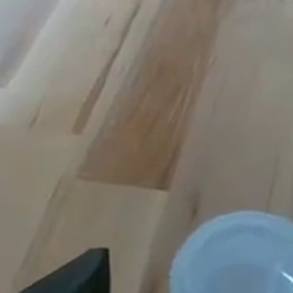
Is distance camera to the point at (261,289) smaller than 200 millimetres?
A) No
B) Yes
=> B
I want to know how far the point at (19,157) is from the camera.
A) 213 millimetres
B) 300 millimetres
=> A
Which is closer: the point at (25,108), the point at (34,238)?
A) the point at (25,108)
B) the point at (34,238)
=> B
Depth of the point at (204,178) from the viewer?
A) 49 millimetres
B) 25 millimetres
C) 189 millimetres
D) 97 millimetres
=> C
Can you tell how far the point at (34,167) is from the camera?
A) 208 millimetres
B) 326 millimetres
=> A
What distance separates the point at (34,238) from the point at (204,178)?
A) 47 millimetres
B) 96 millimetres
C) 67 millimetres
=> C
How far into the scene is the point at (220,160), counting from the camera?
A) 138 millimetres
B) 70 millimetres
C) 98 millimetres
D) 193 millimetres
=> D
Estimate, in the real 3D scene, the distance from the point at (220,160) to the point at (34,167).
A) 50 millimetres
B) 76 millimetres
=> B
